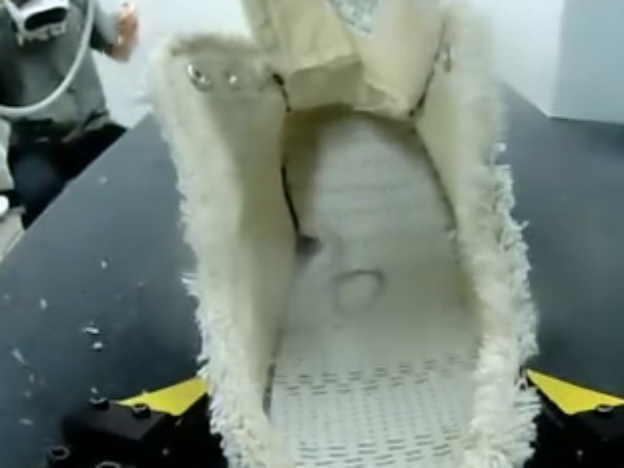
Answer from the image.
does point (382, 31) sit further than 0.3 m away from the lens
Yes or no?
no
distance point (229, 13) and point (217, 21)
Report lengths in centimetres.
5.8 cm
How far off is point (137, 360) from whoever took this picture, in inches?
5.4 in
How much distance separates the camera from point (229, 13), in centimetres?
143.9 cm
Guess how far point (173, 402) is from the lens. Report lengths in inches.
3.5 in
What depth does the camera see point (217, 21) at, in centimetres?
146.2 cm
